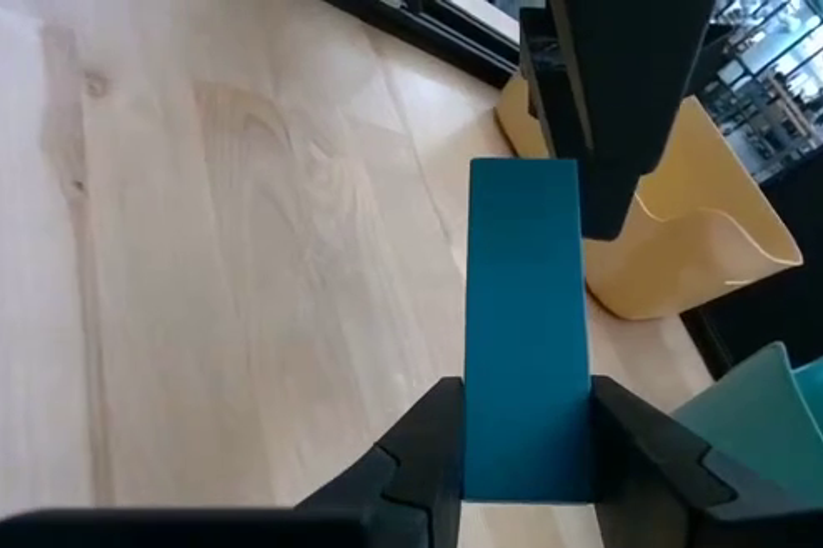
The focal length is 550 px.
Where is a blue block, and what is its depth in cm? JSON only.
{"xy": [527, 463], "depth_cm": 9.3}
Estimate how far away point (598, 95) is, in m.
0.095
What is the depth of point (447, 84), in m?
0.454
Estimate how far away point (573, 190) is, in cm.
11.4
